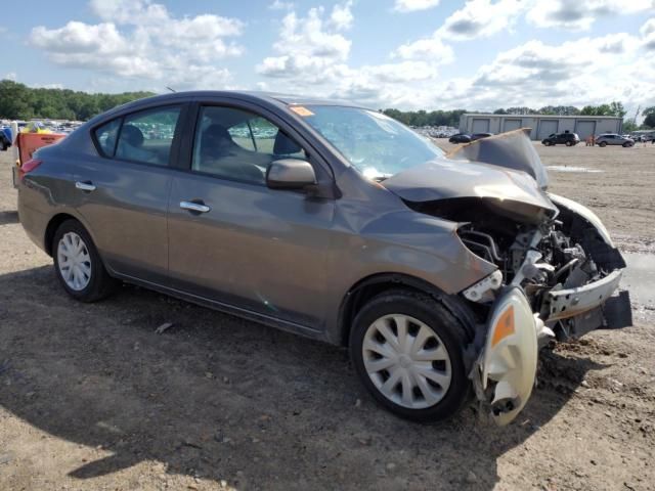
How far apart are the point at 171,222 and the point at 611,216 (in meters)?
8.04

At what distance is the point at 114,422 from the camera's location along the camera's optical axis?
10.2ft

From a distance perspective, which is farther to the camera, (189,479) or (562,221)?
(562,221)

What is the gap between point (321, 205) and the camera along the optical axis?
10.9ft

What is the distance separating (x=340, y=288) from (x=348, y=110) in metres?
1.54

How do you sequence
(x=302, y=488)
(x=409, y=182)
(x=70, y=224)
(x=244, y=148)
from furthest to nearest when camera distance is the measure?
(x=70, y=224)
(x=244, y=148)
(x=409, y=182)
(x=302, y=488)

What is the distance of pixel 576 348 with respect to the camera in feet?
13.6

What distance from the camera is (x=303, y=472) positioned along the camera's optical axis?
2736 mm

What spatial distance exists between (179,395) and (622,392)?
9.25ft

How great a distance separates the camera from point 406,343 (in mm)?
3100

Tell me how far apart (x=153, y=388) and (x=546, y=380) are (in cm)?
257

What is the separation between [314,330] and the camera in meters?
3.51

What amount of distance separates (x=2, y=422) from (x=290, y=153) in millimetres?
2307

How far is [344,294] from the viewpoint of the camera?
10.8 ft

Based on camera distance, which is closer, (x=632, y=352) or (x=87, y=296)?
(x=632, y=352)

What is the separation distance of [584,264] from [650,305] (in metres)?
1.93

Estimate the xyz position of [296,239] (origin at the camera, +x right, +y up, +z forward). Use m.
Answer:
(-0.19, 0.03, 3.39)

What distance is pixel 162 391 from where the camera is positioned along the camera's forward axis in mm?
3486

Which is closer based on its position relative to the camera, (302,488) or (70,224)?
(302,488)

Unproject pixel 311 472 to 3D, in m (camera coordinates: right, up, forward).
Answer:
(-0.08, -1.13, 2.74)

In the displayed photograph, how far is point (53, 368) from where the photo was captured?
12.3 ft

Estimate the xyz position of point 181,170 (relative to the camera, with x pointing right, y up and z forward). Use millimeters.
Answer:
(-1056, 545, 3992)

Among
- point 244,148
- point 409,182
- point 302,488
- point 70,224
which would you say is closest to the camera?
point 302,488
